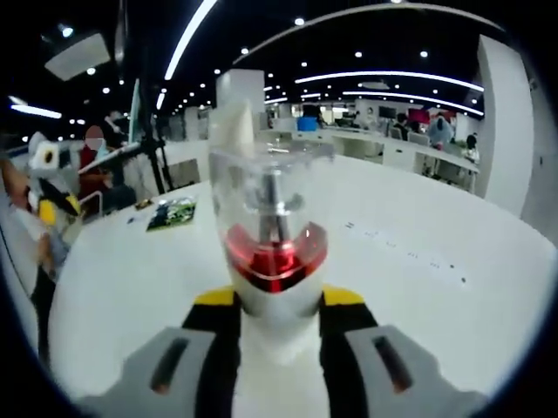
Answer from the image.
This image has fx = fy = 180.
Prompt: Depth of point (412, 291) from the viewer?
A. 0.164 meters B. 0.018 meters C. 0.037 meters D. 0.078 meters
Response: A

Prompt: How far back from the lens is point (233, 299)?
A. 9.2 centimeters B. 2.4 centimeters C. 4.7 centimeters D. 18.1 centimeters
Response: A

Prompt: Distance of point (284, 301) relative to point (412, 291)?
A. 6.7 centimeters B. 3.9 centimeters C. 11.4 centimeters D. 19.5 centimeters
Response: D

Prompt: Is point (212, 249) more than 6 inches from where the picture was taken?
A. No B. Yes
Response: B

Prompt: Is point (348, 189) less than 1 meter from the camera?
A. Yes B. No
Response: A

